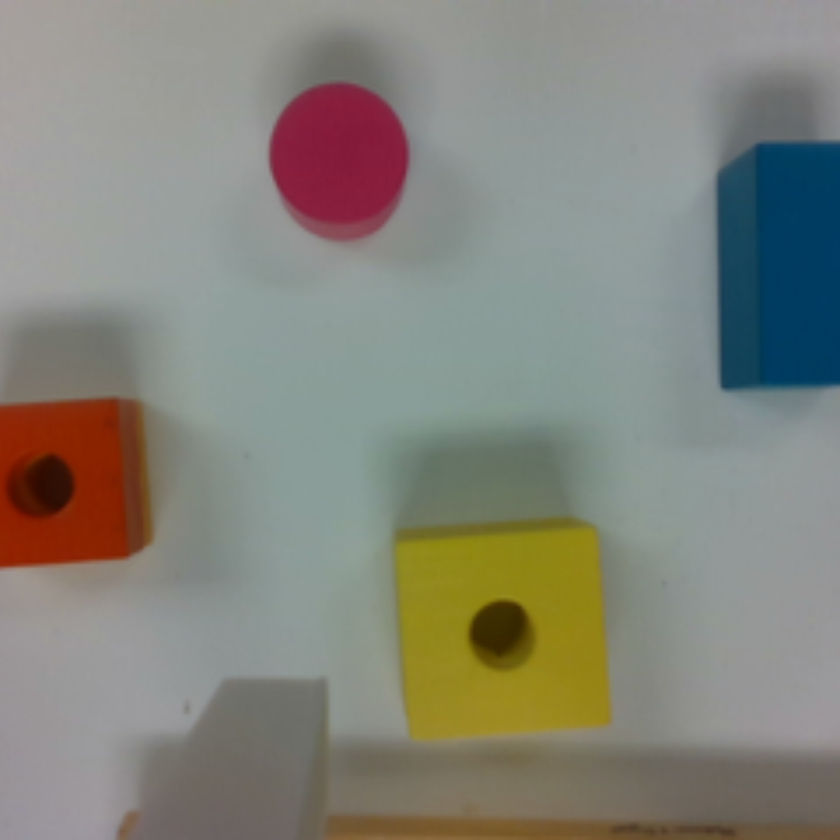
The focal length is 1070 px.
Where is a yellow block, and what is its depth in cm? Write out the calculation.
Pixel: (505, 645)
Opposite edges: (494, 527), (509, 733)
Size in pixels = sqrt((509 - 494)^2 + (733 - 527)^2) = 207 px
Physical size ≈ 5.0 cm
Depth = focal length * physical size / size in pixels = 1070 * 5.0 / 207 = 25.8 cm
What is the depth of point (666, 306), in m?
0.292
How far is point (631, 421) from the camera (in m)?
0.292
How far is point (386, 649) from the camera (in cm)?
29.2
